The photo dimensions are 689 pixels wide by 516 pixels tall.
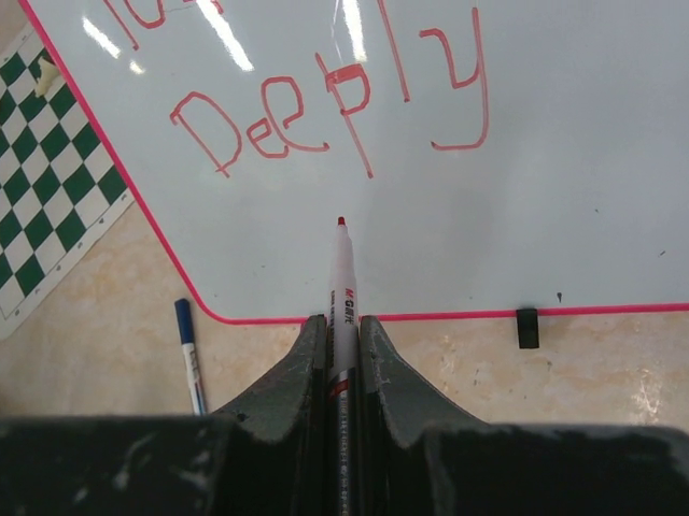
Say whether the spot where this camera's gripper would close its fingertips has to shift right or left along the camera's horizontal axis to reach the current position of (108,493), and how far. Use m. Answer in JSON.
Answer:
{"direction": "left", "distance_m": 0.017}

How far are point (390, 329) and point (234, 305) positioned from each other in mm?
126

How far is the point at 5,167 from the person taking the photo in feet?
1.89

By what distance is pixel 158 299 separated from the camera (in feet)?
1.49

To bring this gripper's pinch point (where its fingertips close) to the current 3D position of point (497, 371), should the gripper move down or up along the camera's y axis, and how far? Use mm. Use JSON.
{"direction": "down", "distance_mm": 59}

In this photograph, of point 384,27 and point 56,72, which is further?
point 56,72

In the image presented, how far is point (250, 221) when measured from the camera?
320 millimetres

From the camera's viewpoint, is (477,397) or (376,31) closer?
(376,31)

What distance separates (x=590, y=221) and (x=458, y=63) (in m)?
0.12

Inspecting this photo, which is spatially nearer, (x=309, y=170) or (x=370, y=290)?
(x=309, y=170)

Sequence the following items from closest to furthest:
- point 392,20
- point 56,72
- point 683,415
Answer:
point 392,20 < point 683,415 < point 56,72

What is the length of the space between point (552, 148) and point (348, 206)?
121 millimetres

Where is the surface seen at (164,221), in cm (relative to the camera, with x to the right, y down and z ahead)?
(-13.0, -2.6, 34.2)

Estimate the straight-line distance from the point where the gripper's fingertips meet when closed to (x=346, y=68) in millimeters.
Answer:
148

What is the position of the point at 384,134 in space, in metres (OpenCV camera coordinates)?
(0.022, -0.068, 0.255)

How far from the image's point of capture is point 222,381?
0.41m

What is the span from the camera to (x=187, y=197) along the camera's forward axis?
32.1cm

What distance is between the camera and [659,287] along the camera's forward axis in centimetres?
27.2

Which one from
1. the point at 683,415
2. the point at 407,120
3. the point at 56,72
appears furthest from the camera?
the point at 56,72

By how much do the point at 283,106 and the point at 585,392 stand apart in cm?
26.5

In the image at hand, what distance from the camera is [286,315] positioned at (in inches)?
14.41

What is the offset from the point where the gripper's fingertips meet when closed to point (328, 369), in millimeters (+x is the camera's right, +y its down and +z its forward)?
(-5, 1, -54)

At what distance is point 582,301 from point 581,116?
125 millimetres

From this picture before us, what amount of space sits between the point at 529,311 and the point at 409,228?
9.6 centimetres

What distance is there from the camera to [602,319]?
1.005ft

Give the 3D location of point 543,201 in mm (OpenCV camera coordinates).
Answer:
(111, -32, 256)

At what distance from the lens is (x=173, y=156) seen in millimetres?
303
